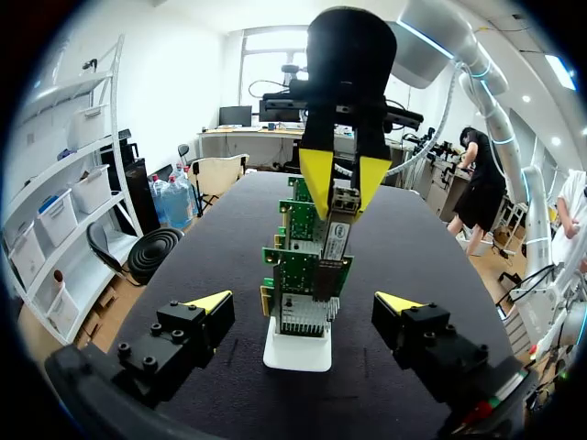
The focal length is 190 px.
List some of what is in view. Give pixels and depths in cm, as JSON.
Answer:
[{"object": "optical module", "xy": [337, 241], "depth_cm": 11.7}]

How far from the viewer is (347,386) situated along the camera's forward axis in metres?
0.159

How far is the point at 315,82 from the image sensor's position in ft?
0.445

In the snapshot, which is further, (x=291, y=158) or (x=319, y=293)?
(x=291, y=158)

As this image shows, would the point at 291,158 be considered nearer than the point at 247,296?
No

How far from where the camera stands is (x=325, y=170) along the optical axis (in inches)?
5.08

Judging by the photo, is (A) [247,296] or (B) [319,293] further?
(A) [247,296]

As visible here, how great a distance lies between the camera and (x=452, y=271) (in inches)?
12.66

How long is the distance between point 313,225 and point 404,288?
218 millimetres

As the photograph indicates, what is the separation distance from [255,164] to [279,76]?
159.3 cm

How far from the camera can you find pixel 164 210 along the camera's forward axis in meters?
1.516

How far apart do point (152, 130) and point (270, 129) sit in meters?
1.565

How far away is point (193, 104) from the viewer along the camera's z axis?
203.9 cm

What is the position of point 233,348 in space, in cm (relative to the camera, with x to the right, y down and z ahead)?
(-8.5, 15.3, 19.1)

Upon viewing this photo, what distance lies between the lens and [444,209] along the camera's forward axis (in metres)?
1.591

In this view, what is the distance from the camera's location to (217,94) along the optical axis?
2524 mm

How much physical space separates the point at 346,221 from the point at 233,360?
0.207 metres

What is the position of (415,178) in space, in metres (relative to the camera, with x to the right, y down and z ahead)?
(1.469, -0.597, 2.146)
